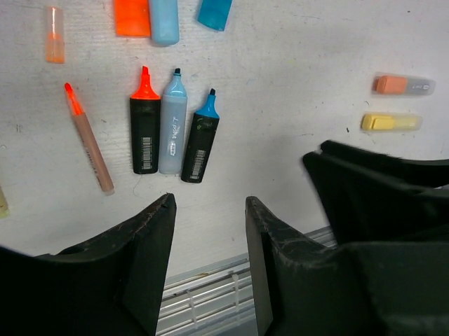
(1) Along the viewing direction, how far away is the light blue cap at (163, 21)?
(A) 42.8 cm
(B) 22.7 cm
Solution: B
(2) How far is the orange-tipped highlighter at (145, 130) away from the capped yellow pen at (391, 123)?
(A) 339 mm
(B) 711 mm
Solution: A
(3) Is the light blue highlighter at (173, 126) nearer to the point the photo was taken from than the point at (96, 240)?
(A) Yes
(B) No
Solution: B
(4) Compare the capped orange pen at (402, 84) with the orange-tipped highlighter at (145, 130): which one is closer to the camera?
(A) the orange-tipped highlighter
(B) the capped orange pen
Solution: A
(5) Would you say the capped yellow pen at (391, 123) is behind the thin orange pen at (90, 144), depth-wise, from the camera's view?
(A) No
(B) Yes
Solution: B
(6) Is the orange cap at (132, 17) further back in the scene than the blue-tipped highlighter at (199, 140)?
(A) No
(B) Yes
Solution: A
